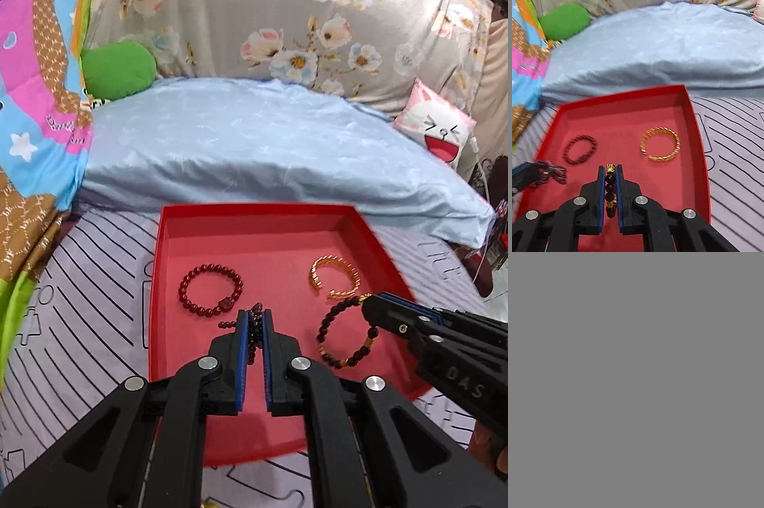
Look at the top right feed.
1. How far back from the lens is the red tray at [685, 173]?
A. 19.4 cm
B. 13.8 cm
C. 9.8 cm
A.
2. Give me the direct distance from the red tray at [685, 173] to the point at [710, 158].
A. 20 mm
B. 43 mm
B.
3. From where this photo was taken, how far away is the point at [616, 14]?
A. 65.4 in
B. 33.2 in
B.
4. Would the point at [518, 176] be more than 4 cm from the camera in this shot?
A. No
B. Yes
B.
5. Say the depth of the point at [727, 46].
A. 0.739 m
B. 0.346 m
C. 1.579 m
B.
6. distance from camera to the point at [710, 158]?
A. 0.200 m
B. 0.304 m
A.
